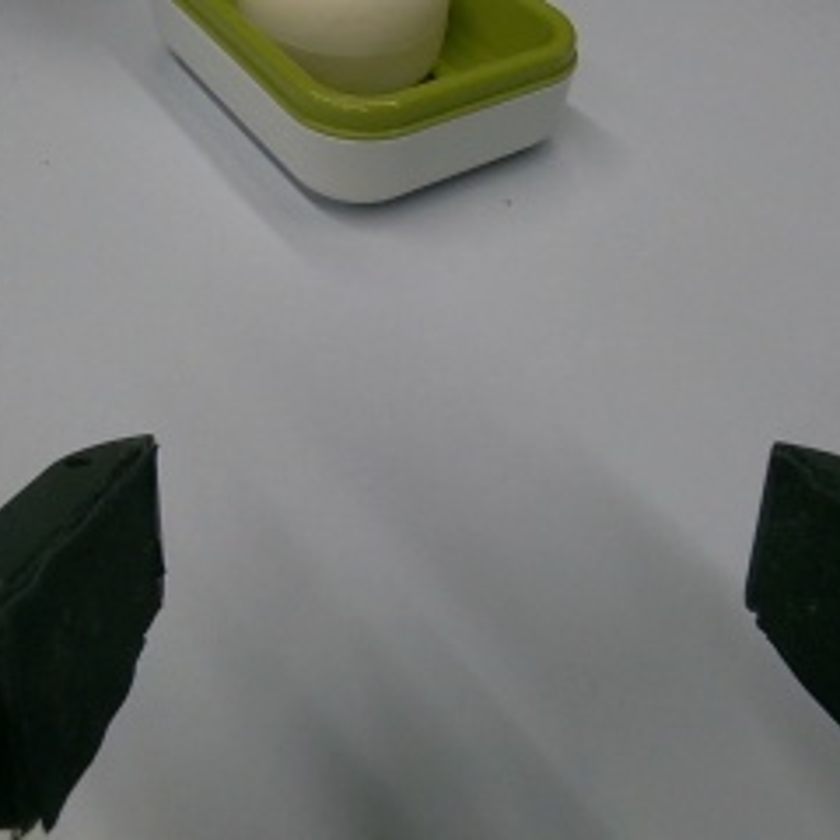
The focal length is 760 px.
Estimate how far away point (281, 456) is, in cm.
17.0
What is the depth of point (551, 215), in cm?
22.3
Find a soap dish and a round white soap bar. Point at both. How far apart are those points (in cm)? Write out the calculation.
Soap dish: at (362, 148), depth ≈ 19.9 cm
Round white soap bar: at (362, 43), depth ≈ 21.6 cm
Offset in the image plane ≈ 3.6 cm
Depth offset = 21.6 − 19.9 = 1.7 cm
Total distance = √(offset in the image plane² + depth offset²) = √(3.6² + 1.7²) = 4.0 cm
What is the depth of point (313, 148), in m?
0.20
